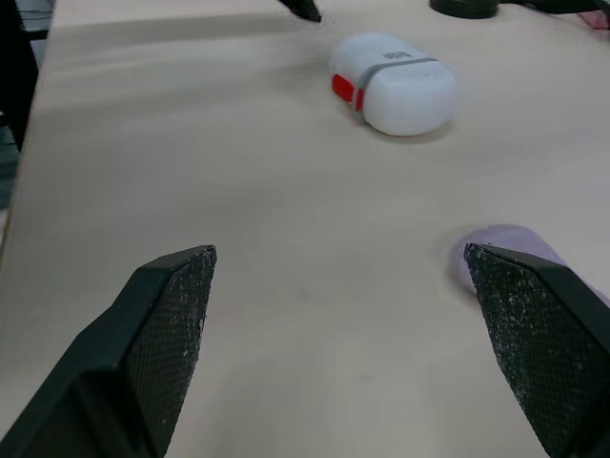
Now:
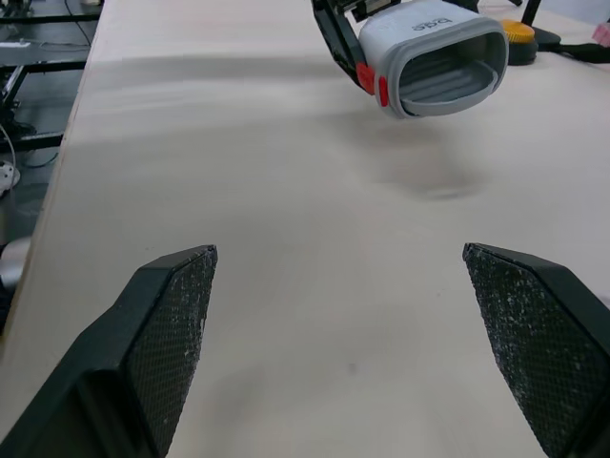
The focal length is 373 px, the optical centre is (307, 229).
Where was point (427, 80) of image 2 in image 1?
moved
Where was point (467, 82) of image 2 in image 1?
moved
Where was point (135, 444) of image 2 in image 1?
on the gripper
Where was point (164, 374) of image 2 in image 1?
on the gripper
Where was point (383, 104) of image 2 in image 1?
moved
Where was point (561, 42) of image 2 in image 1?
out of view
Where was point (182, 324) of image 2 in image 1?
on the gripper
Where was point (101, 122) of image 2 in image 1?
[72, 91]
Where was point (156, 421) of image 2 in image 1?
on the gripper
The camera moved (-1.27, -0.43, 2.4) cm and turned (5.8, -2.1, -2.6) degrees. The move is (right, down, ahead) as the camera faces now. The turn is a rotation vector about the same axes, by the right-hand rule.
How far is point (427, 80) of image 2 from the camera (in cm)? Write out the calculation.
Match in image 1: it moved, so can't triangulate
Estimated depth ~ 22.9 cm
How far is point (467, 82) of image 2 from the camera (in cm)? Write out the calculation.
Match in image 1: it moved, so can't triangulate
Estimated depth ~ 22.6 cm
